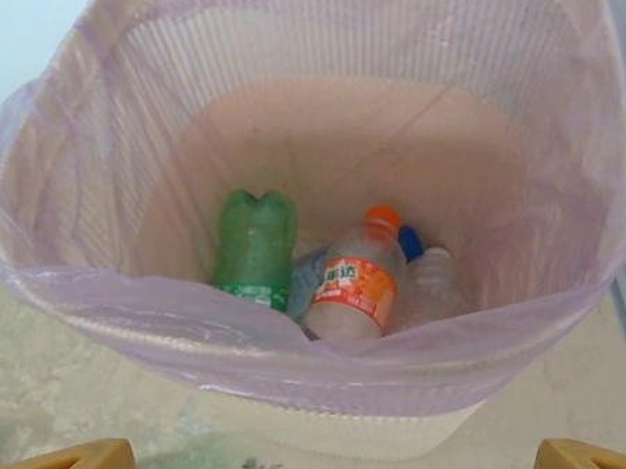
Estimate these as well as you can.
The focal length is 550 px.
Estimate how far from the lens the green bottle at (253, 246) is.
roughly 40.4 centimetres
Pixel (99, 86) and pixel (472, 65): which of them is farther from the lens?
pixel (472, 65)
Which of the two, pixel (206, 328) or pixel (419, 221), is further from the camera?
pixel (419, 221)
